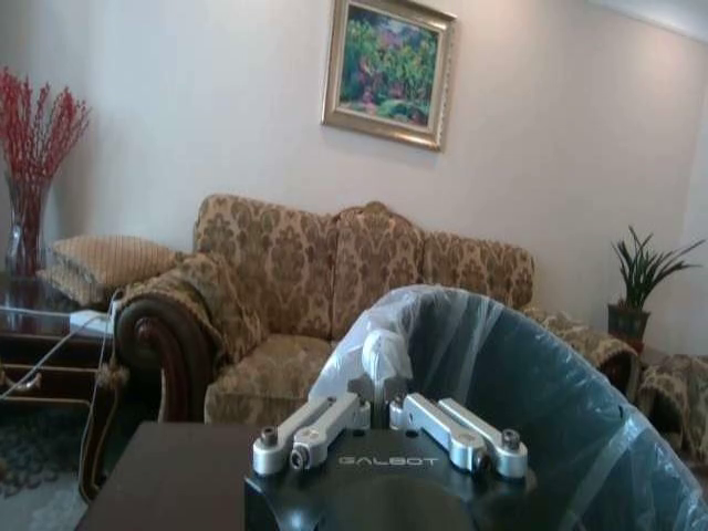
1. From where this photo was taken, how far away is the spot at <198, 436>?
~0.92m
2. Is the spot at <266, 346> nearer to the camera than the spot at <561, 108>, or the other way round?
the spot at <266, 346>
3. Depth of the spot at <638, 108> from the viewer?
~2.76m
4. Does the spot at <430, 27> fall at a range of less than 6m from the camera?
yes
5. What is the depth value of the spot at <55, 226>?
~2.00m
